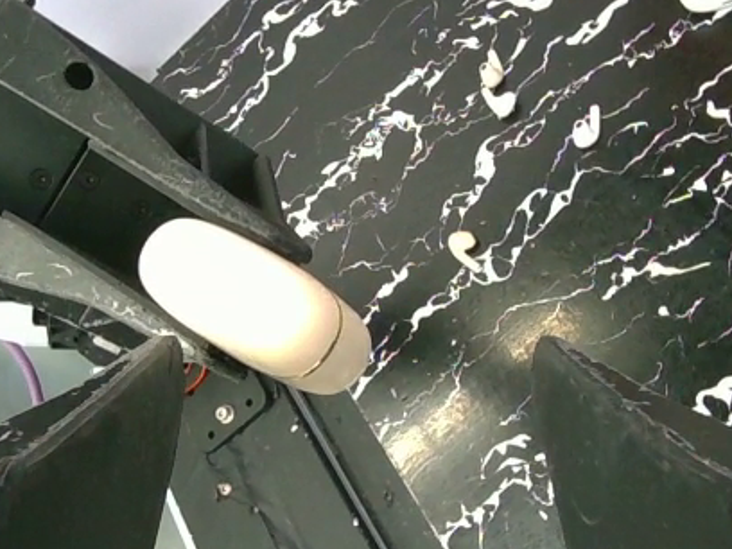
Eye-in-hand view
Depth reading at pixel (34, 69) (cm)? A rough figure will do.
18 cm
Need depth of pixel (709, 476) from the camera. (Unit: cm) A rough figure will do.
7 cm
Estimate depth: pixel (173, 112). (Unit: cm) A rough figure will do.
22 cm
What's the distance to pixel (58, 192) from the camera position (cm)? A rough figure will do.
21 cm
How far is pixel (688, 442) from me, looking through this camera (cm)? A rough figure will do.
9 cm
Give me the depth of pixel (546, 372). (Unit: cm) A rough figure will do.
14 cm
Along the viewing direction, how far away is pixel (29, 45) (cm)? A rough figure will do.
18 cm
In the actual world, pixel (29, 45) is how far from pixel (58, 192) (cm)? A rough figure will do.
5 cm
